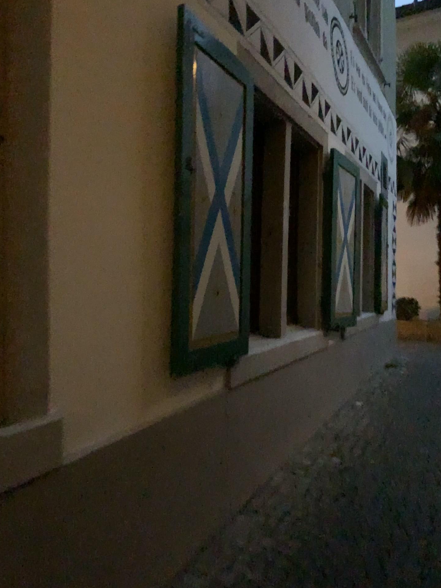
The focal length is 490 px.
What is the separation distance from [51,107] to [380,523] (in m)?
2.51

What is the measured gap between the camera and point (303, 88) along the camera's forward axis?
12.0 feet

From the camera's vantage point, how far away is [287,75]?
326 centimetres

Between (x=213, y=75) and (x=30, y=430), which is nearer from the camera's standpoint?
(x=30, y=430)

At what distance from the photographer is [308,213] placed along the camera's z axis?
13.9 feet

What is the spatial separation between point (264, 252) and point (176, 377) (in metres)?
1.53

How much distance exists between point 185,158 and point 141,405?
1034 millimetres

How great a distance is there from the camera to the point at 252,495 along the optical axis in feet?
9.37

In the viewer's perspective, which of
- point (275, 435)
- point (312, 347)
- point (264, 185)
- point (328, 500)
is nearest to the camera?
point (328, 500)

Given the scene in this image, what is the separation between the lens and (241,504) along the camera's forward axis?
274 centimetres

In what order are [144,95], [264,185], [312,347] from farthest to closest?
[312,347] > [264,185] > [144,95]

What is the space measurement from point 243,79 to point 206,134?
1.77 feet

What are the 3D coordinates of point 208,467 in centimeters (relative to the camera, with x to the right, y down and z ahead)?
(-6, 86, 243)

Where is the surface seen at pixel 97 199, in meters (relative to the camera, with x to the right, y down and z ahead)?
(-0.43, -0.33, 1.71)

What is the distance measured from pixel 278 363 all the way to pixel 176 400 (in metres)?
1.19

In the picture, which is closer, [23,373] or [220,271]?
[23,373]

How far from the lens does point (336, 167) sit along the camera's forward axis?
4.17 m

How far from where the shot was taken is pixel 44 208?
4.88 feet

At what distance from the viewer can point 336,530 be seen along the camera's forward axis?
2541 mm

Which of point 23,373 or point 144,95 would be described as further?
point 144,95

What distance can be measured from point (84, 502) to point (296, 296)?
288 centimetres

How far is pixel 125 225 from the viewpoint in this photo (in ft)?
6.07

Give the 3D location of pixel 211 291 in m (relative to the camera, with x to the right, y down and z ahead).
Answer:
(-0.04, -0.01, 2.35)
